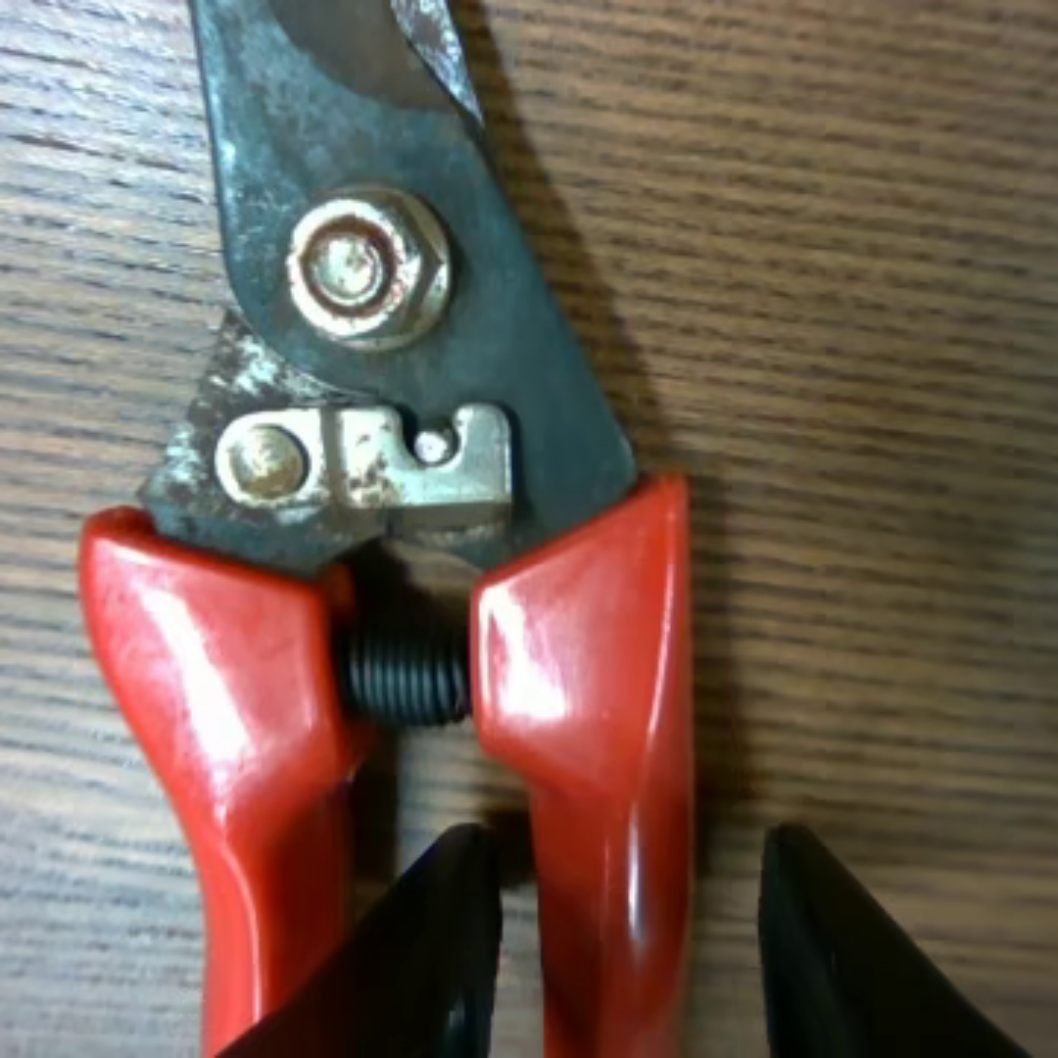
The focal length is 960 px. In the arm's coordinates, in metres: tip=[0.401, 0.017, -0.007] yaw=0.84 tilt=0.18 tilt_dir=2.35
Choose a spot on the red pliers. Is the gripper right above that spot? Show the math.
Red pliers: at (398, 415)
Going straight down, the gripper lands at: (632, 870)
Gap right in the image ~ -0.018 m
Gap up in the image ~ 0.047 m
Image right, in the arm's axes = (cos(yaw), sin(yaw)) = (cos(0.84), sin(0.84)) = (0.667, 0.745)
Image up, in the arm's axes = (-sin(yaw), cos(yaw)) = (-0.745, 0.667)
Move = gap right * image right + gap up * image up = -0.018 * (0.667, 0.745) + 0.047 * (-0.745, 0.667) = (-0.047, 0.018) m
Goal = tip + move = (0.401, 0.017) + (-0.047, 0.018) = (0.354, 0.035) m
Length of the move = sqrt((-0.047)**2 + 0.018**2) = 0.050 m
Lined up (within 0.02 m)? 0.050 >= 0.02, so no
